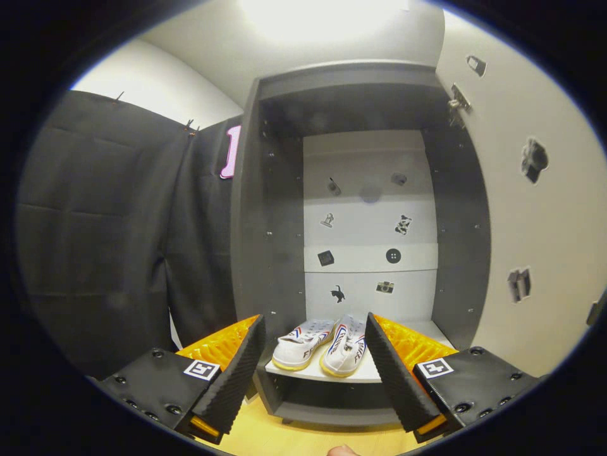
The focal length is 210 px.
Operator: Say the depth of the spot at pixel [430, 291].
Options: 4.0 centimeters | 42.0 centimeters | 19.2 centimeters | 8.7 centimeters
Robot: 42.0 centimeters
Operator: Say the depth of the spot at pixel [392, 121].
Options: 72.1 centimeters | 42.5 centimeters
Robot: 42.5 centimeters
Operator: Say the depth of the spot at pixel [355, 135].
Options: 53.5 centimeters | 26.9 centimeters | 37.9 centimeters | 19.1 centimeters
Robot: 53.5 centimeters
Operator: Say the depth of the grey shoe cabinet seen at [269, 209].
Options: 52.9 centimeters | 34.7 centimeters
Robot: 34.7 centimeters
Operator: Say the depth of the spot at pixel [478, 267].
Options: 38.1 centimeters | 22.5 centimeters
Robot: 22.5 centimeters
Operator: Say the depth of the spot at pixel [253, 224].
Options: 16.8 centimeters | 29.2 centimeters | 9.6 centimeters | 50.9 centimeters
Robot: 29.2 centimeters
